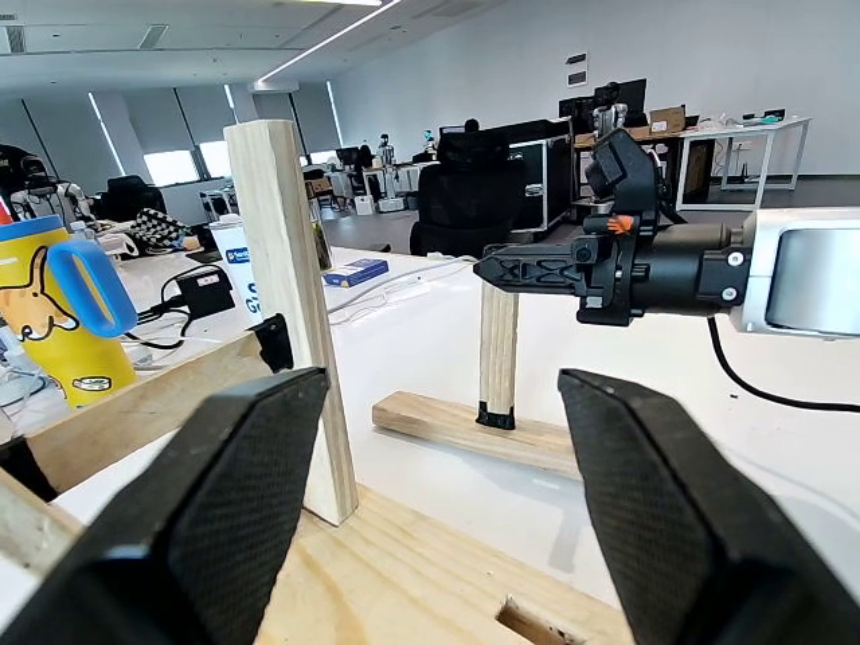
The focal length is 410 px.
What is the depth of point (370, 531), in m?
0.23
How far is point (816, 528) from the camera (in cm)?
21.7
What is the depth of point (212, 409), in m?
0.07
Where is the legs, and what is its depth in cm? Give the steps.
Position in the image: (297, 309)
Opposite edges: (257, 120), (334, 523)
Size in the image = sqrt((334 - 257)**2 + (523 - 120)**2) = 410 px
True size ~ 20.8 cm
Distance = focal length * true size / size in the image = 410 * 20.8 / 410 = 20.8 cm
